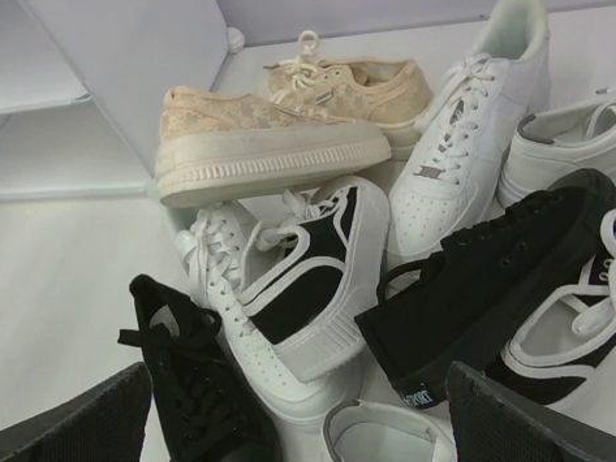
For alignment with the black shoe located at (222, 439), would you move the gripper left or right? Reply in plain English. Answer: Relative to my fingers, the black shoe located at (222, 439) is on my left.
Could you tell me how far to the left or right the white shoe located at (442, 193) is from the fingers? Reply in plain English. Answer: The arm's lateral step to align the jaws with the white shoe located at (442, 193) is 122 mm right.
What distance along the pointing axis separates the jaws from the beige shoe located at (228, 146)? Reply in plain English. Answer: The fingertips would come level with the beige shoe located at (228, 146) after a forward move of 267 mm.
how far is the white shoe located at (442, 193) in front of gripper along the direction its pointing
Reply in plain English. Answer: In the pointing direction, the distance still to close between the jaws and the white shoe located at (442, 193) is 267 mm.
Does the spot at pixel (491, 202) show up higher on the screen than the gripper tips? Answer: Yes.
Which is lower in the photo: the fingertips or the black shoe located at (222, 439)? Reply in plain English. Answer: The black shoe located at (222, 439) is lower in the photo.
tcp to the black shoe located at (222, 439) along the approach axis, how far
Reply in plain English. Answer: The along-axis distance from the fingertips to the black shoe located at (222, 439) works out to 96 mm.
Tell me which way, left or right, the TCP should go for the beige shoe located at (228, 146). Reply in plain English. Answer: Aligning the TCP with the beige shoe located at (228, 146) requires a shift to the left.
